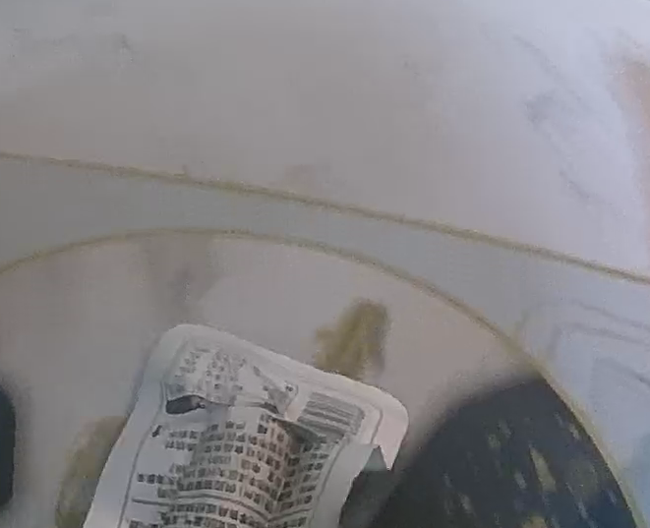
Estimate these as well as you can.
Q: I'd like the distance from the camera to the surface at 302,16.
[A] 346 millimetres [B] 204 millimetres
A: [A] 346 millimetres
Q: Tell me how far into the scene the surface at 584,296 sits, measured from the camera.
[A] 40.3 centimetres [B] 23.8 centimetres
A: [B] 23.8 centimetres
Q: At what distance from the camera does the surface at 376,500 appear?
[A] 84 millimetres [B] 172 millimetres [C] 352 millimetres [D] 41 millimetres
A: [B] 172 millimetres
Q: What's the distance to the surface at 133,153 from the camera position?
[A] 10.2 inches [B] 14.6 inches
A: [A] 10.2 inches
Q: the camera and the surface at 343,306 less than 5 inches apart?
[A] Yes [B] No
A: [B] No
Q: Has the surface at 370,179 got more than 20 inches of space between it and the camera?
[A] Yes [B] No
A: [B] No
